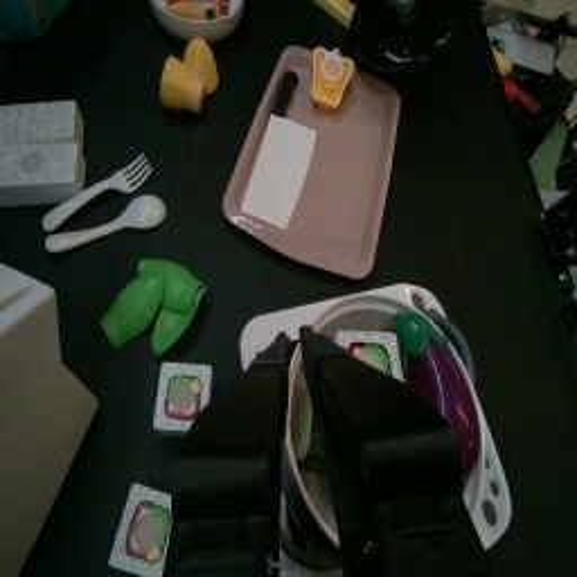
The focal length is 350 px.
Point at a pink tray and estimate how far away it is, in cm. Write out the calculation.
Location: (336, 217)
Endpoints: (289, 255), (358, 74)
Span in pixels = √((358 − 289)² + (255 − 74)²) = 194 px
Real span ≈ 22.7 cm
Distance from the camera = focal length × real span ÷ span in pixels = 350 × 22.7 ÷ 194 = 41.0 cm
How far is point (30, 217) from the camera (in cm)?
35.7
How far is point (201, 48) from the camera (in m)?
0.417
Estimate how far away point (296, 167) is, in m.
0.403
